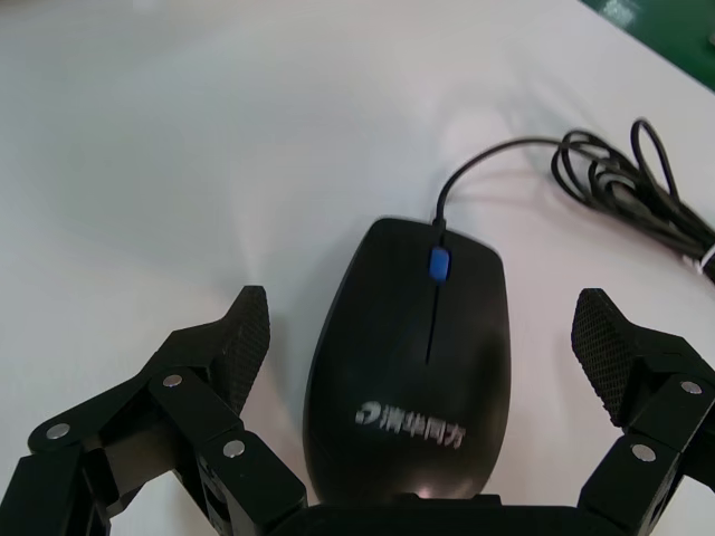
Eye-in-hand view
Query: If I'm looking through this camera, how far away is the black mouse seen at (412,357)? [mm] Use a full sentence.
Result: The camera is separated from the black mouse seen at (412,357) by 135 mm.
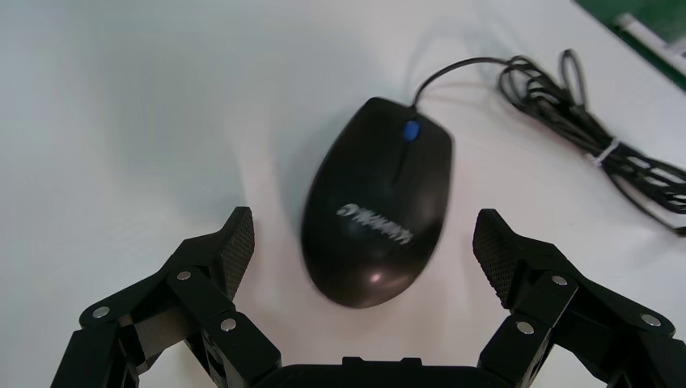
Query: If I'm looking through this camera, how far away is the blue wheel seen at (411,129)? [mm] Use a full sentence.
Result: The camera is separated from the blue wheel seen at (411,129) by 158 mm.
